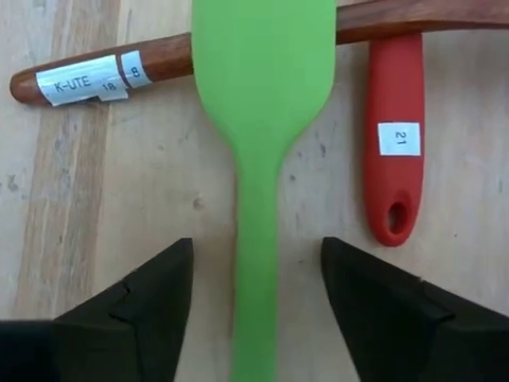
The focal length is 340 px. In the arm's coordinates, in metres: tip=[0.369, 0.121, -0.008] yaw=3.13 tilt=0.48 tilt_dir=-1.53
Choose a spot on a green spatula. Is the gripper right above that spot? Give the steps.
Green spatula: at (262, 40)
Where the gripper would land: (256, 251)
Error right in the picture ≈ 0.001 m
Error up in the picture ≈ 0.057 m
Picture right, in the arm's axes = (cos(yaw), sin(yaw)) = (cos(3.13), sin(3.13)) = (-1.000, 0.012)
Picture up, in the arm's axes = (-sin(yaw), cos(yaw)) = (-0.012, -1.000)
Move = error right · picture right + error up · picture up = 0.001 · (-1.000, 0.012) + 0.057 · (-0.012, -1.000) = (-0.002, -0.057) m
New position = tip + move = (0.369, 0.121) + (-0.002, -0.057) = (0.367, 0.064) m
Length of the move = √((-0.002)² + (-0.057)²) = 0.057 m
Lined up (within 0.02 m)? 0.057 ≥ 0.02, so no
